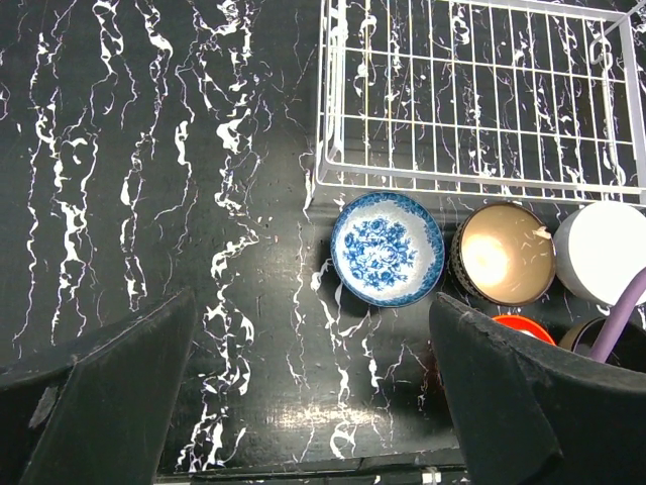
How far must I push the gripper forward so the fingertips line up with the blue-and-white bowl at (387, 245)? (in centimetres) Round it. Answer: 21 cm
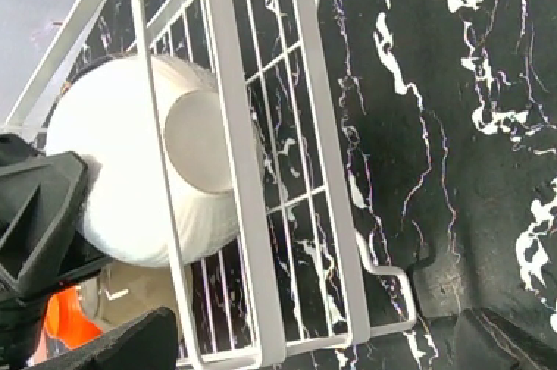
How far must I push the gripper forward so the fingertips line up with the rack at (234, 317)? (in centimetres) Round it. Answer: 18 cm
